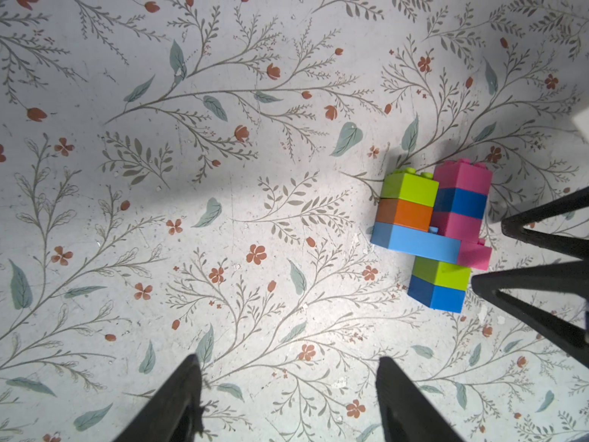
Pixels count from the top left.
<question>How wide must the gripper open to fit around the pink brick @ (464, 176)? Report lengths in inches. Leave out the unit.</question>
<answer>0.9</answer>
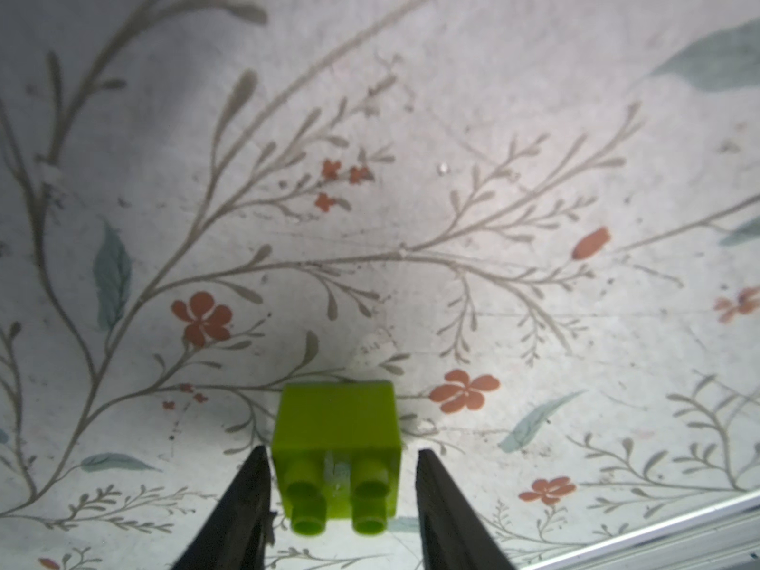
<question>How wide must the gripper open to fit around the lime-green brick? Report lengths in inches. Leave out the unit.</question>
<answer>1.2</answer>
